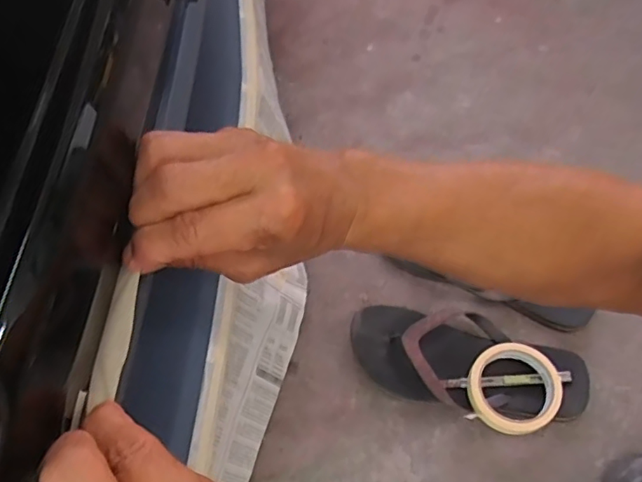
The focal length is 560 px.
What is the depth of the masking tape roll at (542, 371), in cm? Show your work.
Edges: (466, 388), (563, 388)
Real size ~ 10.8 cm
Apparent size = 563 - 466 = 97 px
Depth = focal length * real size / apparent size = 560 * 10.8 / 97 = 62.4 cm
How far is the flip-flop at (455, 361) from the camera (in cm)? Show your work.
Edges: (350, 322), (586, 407)
Real size ~ 28.8 cm
Apparent size = sqrt((586 - 350)**2 + (407 - 322)**2) = 251 px
Depth = focal length * real size / apparent size = 560 * 28.8 / 251 = 64.3 cm
